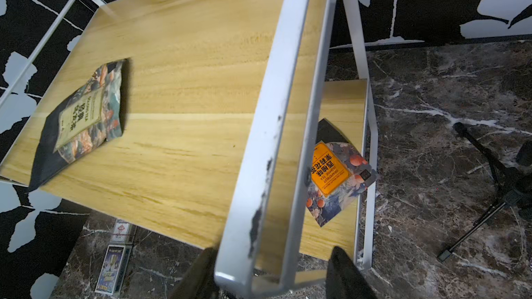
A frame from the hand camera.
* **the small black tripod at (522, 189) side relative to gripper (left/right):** right
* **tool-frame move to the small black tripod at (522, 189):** 27.2 cm right, 8.4 cm down, 13.4 cm forward
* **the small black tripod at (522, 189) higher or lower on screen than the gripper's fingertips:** higher
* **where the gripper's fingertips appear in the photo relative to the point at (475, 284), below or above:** above
